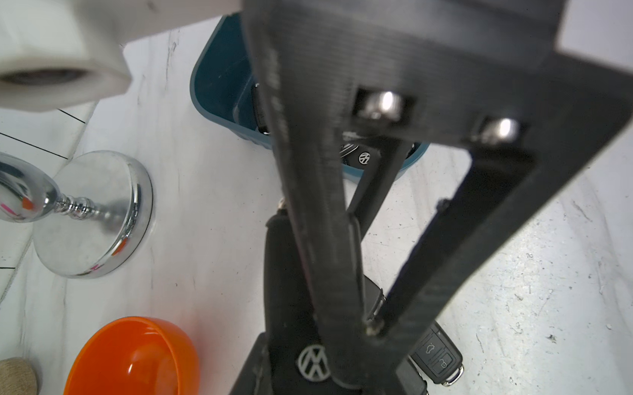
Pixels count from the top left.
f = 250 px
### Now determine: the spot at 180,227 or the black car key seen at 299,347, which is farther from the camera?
The spot at 180,227

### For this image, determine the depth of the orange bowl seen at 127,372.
239 millimetres

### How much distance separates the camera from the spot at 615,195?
220 millimetres

